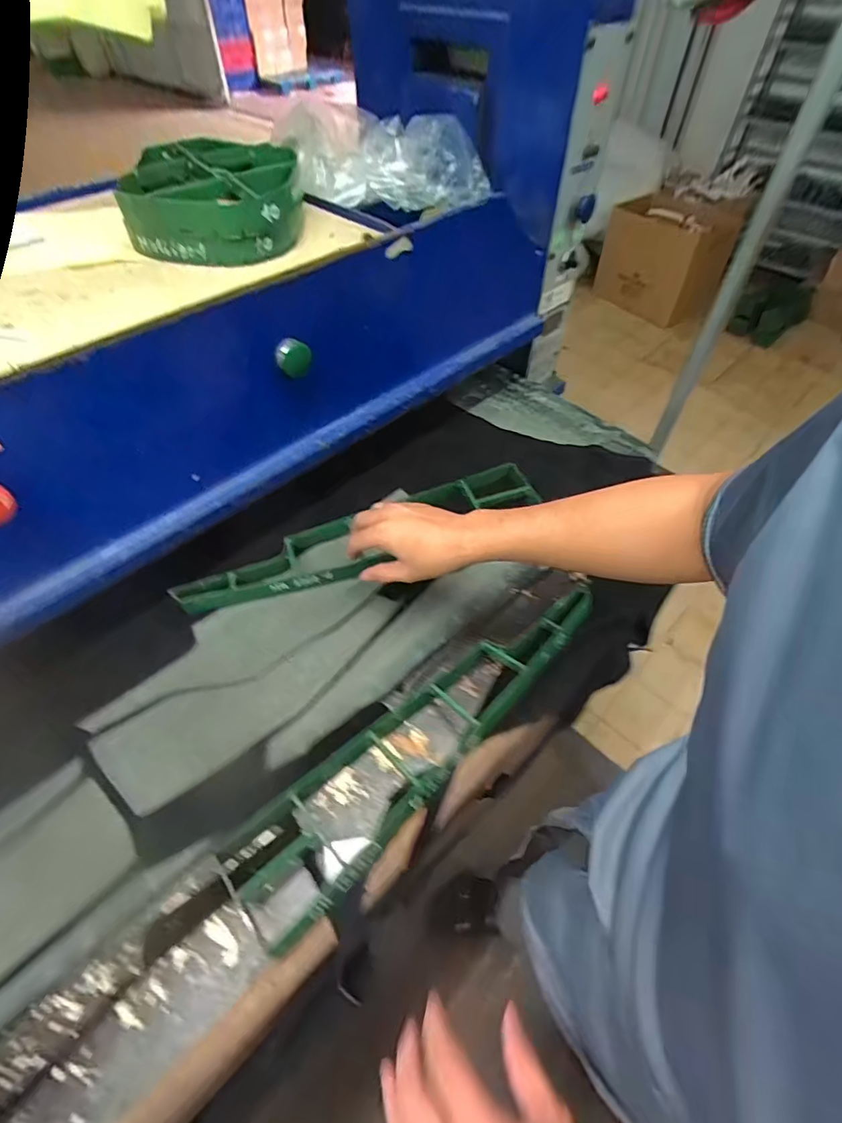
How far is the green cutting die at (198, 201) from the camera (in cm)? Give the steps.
Edge pixels: (116, 199), (303, 199)
Actual span ≈ 22.8 cm
Span in pixels = 303 - 116 = 187 px
Focal length ≈ 500 px
Depth = focal length * actual span / span in pixels = 500 * 22.8 / 187 = 61.0 cm
